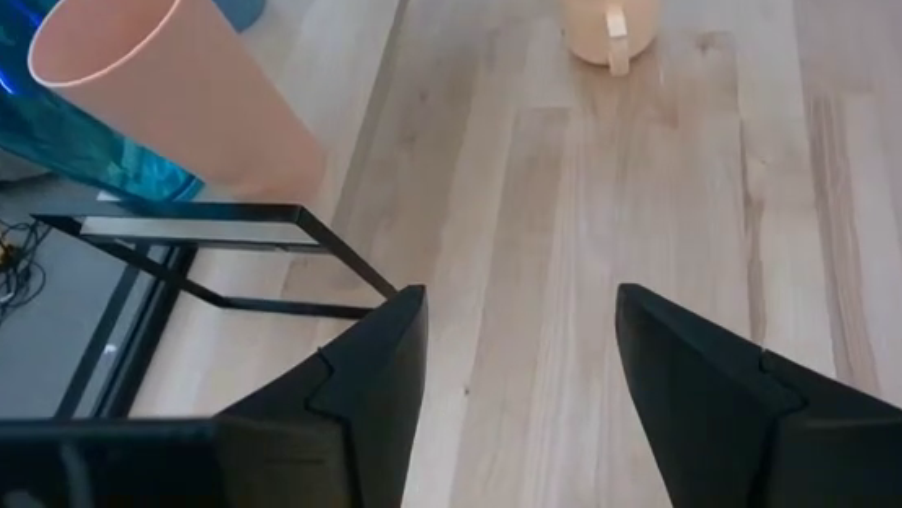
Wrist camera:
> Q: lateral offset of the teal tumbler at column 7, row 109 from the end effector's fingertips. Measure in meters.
Probably 0.234 m to the left.
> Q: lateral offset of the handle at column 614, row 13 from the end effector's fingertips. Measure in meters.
Probably 0.096 m to the right.
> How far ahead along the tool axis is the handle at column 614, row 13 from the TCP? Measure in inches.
The handle at column 614, row 13 is 13.5 in ahead.
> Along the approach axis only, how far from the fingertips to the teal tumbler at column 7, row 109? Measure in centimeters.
Close to 15.4 cm.
